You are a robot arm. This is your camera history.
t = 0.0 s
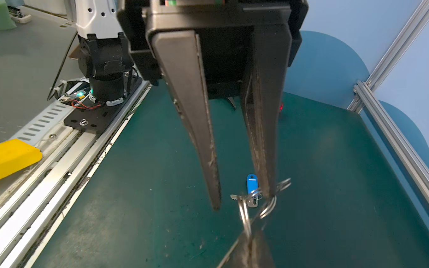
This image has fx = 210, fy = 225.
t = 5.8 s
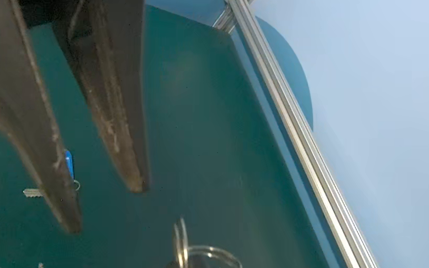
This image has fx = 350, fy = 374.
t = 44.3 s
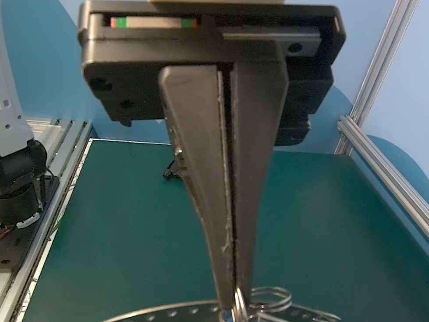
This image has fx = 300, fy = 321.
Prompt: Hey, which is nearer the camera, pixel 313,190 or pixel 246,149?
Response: pixel 246,149

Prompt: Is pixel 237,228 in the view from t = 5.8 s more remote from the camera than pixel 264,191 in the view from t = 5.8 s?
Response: no

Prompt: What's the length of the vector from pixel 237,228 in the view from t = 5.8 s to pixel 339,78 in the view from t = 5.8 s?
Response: around 318 mm

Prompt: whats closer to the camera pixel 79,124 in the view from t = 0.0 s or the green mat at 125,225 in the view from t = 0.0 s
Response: the green mat at 125,225 in the view from t = 0.0 s

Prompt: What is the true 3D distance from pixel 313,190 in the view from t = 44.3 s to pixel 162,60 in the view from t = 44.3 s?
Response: around 667 mm

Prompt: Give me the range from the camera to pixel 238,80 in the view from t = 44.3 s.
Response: around 99 mm

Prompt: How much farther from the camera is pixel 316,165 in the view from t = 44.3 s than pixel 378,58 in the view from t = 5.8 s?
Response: 183 mm

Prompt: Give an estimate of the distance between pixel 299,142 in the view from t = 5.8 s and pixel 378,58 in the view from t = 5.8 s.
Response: around 186 mm

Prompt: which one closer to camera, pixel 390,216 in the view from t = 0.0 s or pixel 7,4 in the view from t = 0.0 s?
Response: pixel 390,216 in the view from t = 0.0 s

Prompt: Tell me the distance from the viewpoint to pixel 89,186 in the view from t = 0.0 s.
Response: around 389 mm

